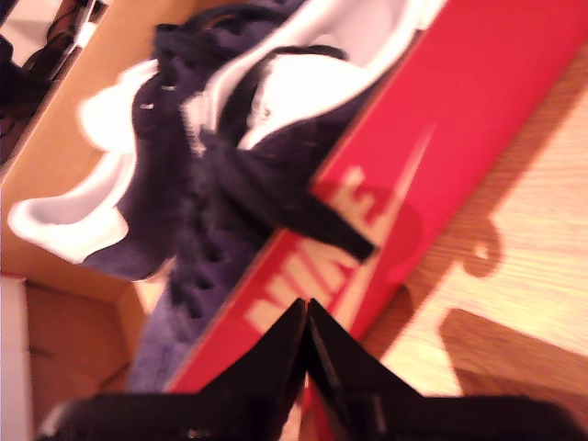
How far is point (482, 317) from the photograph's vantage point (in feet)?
0.546

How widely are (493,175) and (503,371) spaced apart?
8.2 cm

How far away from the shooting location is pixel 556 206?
0.536ft

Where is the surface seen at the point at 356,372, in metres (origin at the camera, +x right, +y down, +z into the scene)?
(0.012, 0.031, 0.086)

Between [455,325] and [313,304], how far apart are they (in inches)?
3.12

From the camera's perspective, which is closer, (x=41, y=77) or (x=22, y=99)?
(x=22, y=99)

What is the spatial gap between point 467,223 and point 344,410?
13.2 centimetres

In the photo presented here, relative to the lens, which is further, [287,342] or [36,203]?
[36,203]

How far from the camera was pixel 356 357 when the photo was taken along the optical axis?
0.092 m

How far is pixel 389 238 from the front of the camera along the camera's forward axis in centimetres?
16.0

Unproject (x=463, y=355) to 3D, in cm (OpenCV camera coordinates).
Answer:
(6.5, 5.3, 16.6)

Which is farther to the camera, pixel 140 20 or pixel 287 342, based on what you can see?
pixel 140 20

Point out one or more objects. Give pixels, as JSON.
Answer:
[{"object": "shoebox", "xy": [478, 119]}]

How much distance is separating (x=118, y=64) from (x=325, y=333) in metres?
0.211

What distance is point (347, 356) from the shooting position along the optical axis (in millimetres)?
92

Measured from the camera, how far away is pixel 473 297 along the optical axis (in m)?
0.171

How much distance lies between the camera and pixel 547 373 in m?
0.146

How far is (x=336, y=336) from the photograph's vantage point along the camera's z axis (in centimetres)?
10.2
